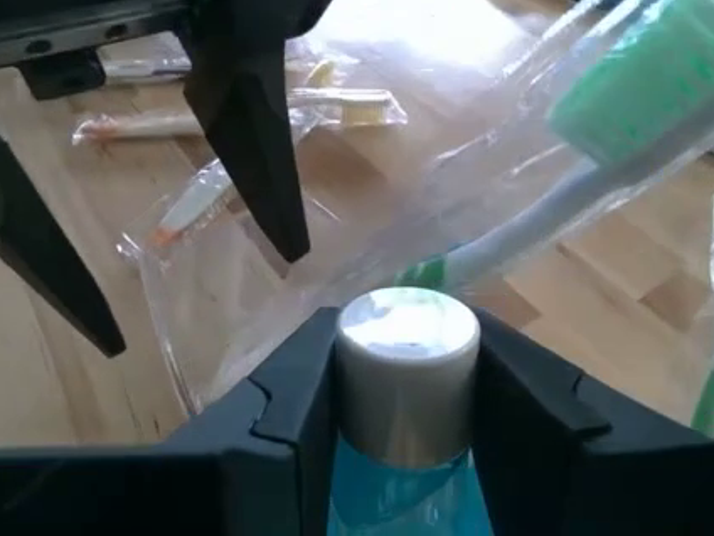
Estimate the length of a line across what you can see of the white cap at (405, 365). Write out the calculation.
Real size ≈ 2.8 cm
Edge pixels: (396, 465), (412, 289)
Apparent size = √((412 - 396)² + (465 - 289)²) = 177 px
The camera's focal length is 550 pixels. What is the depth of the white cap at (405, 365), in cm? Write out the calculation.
Depth = focal length · real size / apparent size = 550 · 2.8 / 177 = 8.7 cm
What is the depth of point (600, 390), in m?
0.07
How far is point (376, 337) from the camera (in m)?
0.08
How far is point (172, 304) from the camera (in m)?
0.23
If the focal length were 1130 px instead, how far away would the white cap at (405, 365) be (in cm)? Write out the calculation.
Depth = focal length · real size / apparent size = 1130 · 2.8 / 177 = 17.9 cm
